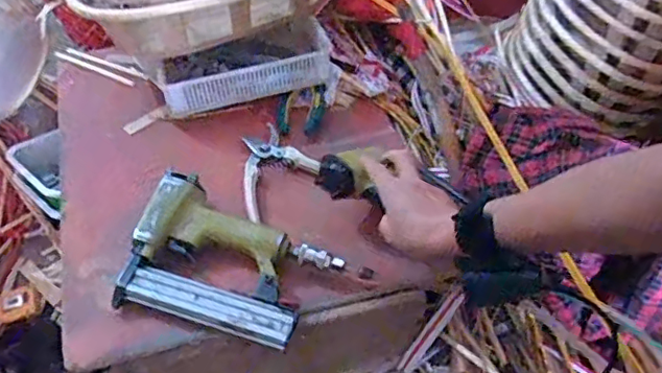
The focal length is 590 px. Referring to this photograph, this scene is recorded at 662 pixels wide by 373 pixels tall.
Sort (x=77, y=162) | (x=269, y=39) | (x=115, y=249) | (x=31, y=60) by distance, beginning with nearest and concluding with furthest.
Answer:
1. (x=115, y=249)
2. (x=77, y=162)
3. (x=269, y=39)
4. (x=31, y=60)

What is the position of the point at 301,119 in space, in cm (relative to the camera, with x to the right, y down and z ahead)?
(-4.1, -9.3, 82.3)

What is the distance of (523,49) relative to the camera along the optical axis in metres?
0.912

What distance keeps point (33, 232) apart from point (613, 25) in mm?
912

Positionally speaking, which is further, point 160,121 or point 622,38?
point 160,121

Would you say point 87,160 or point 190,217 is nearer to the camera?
point 190,217

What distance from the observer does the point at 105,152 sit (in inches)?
31.12

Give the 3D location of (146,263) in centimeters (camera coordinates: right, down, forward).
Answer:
(-19.5, 8.2, 62.8)

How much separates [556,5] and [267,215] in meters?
0.471

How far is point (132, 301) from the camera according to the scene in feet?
1.996

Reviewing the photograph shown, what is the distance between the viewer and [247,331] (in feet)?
1.918

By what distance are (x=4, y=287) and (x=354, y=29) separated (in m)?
0.670

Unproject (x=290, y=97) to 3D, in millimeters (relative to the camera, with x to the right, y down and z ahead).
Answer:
(-55, -122, 814)

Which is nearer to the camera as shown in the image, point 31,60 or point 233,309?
point 233,309

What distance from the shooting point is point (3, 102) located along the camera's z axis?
3.692ft

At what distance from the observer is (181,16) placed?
2.484 feet

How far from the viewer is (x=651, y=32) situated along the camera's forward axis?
2.290 feet

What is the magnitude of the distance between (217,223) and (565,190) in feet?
1.193

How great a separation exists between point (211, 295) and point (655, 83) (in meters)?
0.594

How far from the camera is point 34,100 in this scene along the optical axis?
1163 millimetres

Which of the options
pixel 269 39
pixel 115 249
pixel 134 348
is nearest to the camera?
pixel 134 348

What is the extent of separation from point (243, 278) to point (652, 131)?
0.595 metres

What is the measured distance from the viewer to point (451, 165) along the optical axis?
77.6 centimetres
